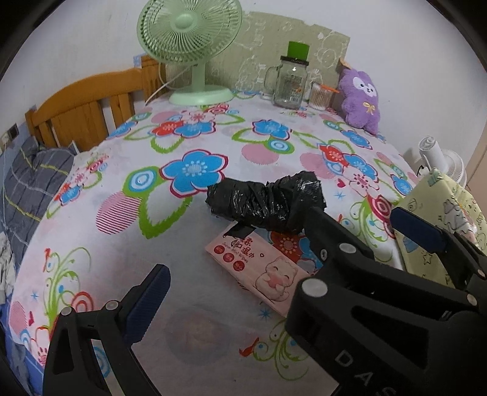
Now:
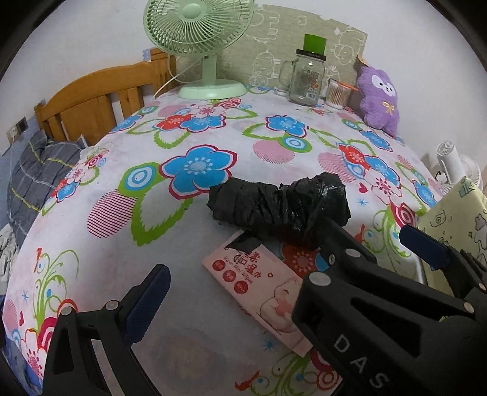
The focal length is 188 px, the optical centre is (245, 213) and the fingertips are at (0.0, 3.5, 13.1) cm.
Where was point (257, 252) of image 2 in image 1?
[250, 237]
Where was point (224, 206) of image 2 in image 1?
[220, 202]
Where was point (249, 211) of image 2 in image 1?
[242, 205]
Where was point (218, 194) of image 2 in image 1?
[215, 192]
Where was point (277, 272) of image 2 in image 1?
[267, 253]
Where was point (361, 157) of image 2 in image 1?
[341, 155]
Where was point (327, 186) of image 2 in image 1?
[305, 182]
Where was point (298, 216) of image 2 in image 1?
[282, 207]
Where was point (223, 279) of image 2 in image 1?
[223, 260]
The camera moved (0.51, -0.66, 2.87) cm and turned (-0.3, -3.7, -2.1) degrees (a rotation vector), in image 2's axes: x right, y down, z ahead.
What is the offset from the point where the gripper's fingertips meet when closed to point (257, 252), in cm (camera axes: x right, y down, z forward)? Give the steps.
In image 1: (250, 237)
Lens distortion: small
Corrected for the turn = (250, 237) rotated by (0.3, 3.7, 2.1) degrees = (261, 236)
Parallax in y = 236 - 252 = -16 px
Pixels from centre = 236 - 213 = 23 px
Depth = (focal length * move down - pixels from centre * move ahead) / parallax = (188 * (-0.66) - 23 * 2.87) / (-16) = (-124.08 - 66.01) / (-16) = -190.09 / (-16) = 11.9 cm
Right of the camera = (x - centre x) * depth / focal length = (257 - 245) * 11.9 / 188 = 0.8 cm
Down from the camera = (y - centre y) * depth / focal length = (252 - 213) * 11.9 / 188 = 2.5 cm
Offset = (right, down, depth) - fingertips = (0.8, 2.5, 11.9) - (0.0, 3.5, 13.1) = (0.8, -1.0, -1.2) cm
If I closed now, would that point be between the fingertips? maybe
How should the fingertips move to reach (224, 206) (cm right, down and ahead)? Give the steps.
In image 1: (220, 202)
Lens distortion: small
Corrected for the turn = (220, 202) rotated by (0.3, 3.7, 2.1) degrees = (233, 200)
Parallax in x = 233 - 224 = 9 px, too small to triangulate
Depth by eye: about 13.8 cm
Right of the camera = (x - centre x) * depth / focal length = (224 - 245) * 13.8 / 188 = -1.5 cm
Down from the camera = (y - centre y) * depth / focal length = (206 - 213) * 13.8 / 188 = -0.5 cm
Offset = (right, down, depth) - fingertips = (-1.5, -0.5, 13.8) - (0.0, 3.5, 13.1) = (-1.5, -4.0, 0.7) cm
If I closed now, would that point be between the fingertips? no
